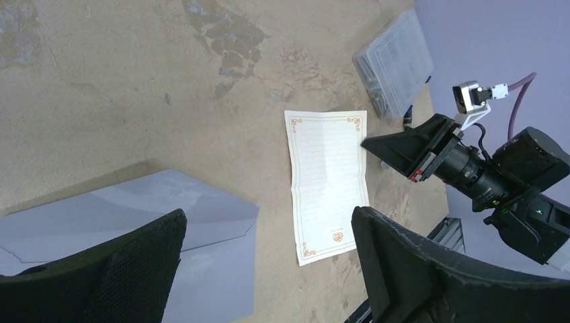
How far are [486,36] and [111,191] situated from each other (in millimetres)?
751

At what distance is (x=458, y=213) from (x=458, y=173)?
0.442 meters

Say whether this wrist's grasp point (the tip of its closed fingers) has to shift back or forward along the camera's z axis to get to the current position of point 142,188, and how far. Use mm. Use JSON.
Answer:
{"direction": "forward", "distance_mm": 109}

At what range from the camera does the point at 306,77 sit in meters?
0.417

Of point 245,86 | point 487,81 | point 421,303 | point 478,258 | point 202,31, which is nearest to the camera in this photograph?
point 421,303

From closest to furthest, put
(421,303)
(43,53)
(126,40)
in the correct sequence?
(421,303), (43,53), (126,40)

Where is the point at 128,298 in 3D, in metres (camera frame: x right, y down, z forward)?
(-0.053, 0.044, 0.094)

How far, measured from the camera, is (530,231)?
36.5cm

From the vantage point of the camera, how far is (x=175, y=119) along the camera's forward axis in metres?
0.288

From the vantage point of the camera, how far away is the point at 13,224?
20.8 cm

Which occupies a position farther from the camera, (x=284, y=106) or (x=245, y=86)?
(x=284, y=106)

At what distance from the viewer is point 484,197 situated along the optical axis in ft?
1.325

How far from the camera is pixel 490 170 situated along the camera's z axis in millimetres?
391

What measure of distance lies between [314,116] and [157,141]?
227 mm

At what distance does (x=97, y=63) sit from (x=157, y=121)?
0.067m

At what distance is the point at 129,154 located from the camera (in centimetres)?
26.0

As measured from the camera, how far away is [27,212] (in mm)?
213

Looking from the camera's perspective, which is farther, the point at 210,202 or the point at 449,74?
the point at 449,74

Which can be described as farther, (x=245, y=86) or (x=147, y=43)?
(x=245, y=86)

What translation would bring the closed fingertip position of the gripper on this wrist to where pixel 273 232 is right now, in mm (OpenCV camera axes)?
(-13, 62, 215)

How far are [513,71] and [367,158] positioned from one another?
39.3cm

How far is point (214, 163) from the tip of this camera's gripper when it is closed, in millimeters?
184

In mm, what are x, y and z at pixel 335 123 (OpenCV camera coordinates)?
(73, -64, 457)

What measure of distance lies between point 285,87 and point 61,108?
0.805 feet

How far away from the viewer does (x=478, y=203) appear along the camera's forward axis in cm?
41.6

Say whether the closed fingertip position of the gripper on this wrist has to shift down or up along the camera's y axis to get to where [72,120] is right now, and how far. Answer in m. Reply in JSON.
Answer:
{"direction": "up", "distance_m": 0.060}

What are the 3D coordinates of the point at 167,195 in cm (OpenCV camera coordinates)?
(-11.5, 2.9, 27.0)
